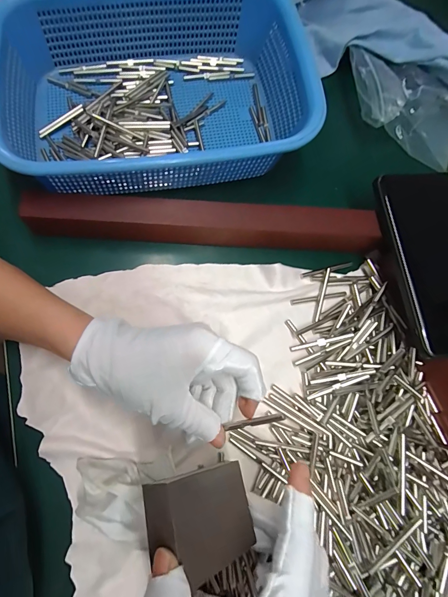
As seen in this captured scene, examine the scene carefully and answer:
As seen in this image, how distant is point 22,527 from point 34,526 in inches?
2.17

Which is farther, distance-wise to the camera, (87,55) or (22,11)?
(87,55)

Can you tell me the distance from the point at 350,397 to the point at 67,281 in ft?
0.876

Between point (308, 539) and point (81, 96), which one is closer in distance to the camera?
point (308, 539)

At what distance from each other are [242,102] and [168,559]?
0.398 m

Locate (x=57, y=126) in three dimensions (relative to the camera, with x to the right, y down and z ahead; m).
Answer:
(-0.175, -0.181, 0.287)

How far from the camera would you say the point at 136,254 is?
11.02 inches

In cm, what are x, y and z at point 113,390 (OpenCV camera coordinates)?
(-7.4, 5.9, 19.3)

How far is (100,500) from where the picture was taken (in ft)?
0.725

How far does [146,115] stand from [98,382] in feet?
0.906

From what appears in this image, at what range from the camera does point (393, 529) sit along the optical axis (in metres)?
0.252

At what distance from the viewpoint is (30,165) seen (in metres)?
0.207

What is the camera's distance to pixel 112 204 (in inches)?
9.79

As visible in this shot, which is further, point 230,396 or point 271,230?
point 271,230

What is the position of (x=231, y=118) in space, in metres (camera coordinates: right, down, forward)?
(0.004, -0.201, 0.334)

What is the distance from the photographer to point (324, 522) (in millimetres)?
252

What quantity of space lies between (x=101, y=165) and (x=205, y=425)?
0.206 meters

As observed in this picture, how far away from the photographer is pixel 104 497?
0.222 meters

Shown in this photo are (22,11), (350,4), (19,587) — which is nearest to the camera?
(19,587)

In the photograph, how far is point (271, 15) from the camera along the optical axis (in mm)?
302

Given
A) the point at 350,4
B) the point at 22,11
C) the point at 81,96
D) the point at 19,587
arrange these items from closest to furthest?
the point at 19,587 < the point at 22,11 < the point at 81,96 < the point at 350,4

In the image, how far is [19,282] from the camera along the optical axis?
214mm

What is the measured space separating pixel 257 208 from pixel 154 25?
23.3cm
